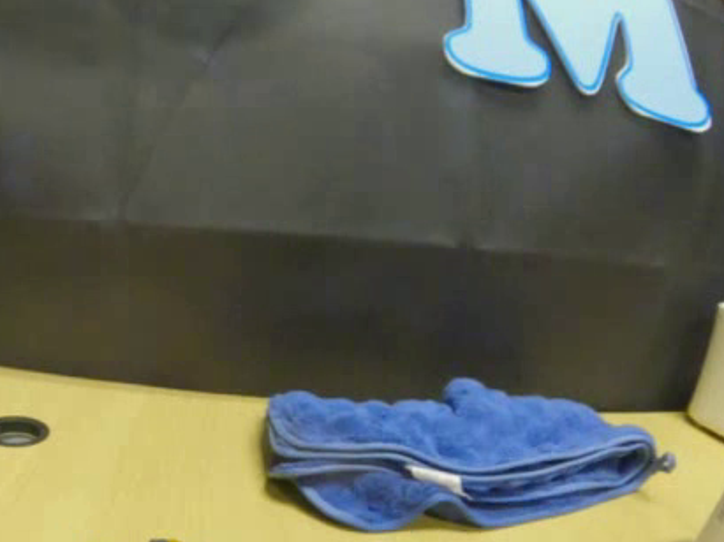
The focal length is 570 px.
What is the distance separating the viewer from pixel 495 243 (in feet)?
1.88

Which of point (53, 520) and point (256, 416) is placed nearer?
point (53, 520)

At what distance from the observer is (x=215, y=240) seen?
1.678 feet

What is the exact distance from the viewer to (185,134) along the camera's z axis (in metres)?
0.50

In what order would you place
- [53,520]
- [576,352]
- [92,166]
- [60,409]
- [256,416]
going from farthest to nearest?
[576,352]
[256,416]
[92,166]
[60,409]
[53,520]

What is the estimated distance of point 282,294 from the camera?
53.6 centimetres

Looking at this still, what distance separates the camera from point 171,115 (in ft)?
1.61

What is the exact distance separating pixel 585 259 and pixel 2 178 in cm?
61.3

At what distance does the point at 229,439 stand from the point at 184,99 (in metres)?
0.36

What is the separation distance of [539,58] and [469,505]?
494mm

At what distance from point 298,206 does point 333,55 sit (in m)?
0.18

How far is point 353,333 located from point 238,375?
4.90 inches

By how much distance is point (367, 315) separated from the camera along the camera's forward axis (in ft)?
1.83

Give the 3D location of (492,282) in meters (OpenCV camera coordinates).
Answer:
(0.137, 0.011, 0.577)

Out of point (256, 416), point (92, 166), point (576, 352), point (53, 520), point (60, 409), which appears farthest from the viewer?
point (576, 352)

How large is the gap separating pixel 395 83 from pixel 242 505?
44.8 cm

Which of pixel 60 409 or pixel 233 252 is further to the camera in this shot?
pixel 233 252

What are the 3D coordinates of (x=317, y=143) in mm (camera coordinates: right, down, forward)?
(-36, -136, 526)

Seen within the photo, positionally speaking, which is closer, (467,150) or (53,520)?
(53,520)

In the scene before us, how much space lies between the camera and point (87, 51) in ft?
1.50

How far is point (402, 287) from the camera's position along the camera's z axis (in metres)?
0.56

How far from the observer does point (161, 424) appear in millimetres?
456

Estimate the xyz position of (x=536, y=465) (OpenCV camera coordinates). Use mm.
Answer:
(149, 161, 408)
